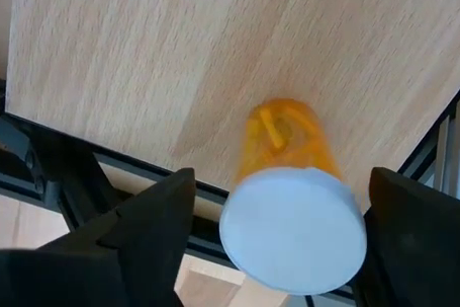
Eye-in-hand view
**Hauling the black rail at pixel (75, 159) over to the white cap at pixel (291, 221), which side of the black rail at pixel (75, 159) is the leading side, left or right?
[A] left [B] right**
[B]

**Which direction, left or right from the camera's perspective, does the white cap at pixel (291, 221) travel if someone pushes it directly toward the black rail at pixel (75, 159)?
[A] right [B] left**
[B]

**If a sonar at the camera pinged, whose echo would come back first, the black rail at pixel (75, 159) or the white cap at pixel (291, 221)?
[A] the white cap [B] the black rail**
[A]

